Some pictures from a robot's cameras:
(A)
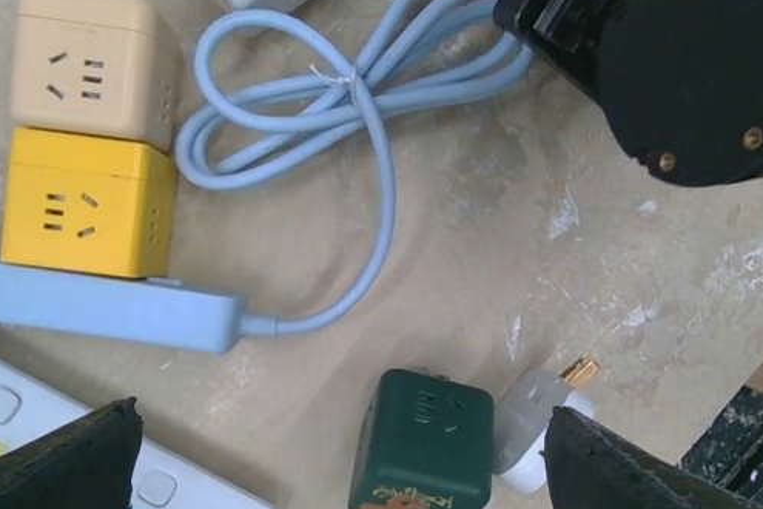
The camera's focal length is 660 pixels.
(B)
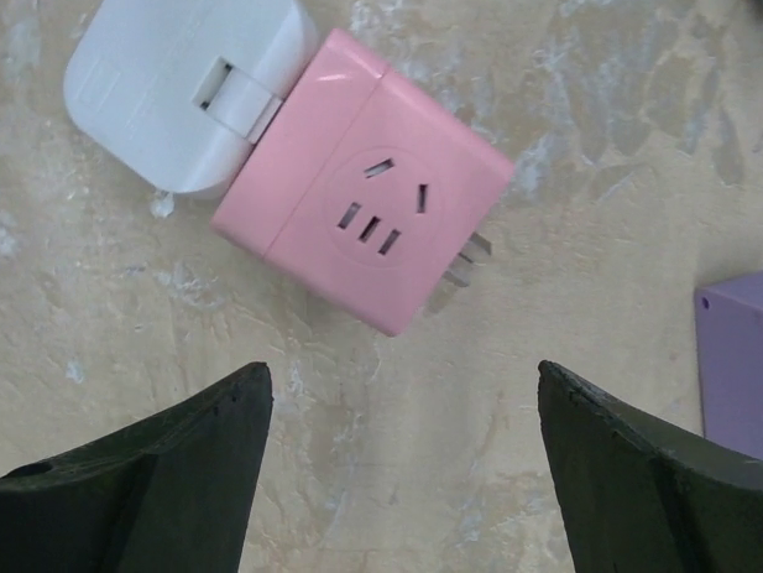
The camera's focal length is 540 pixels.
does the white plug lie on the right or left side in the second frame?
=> left
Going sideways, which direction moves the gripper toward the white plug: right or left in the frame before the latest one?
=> right
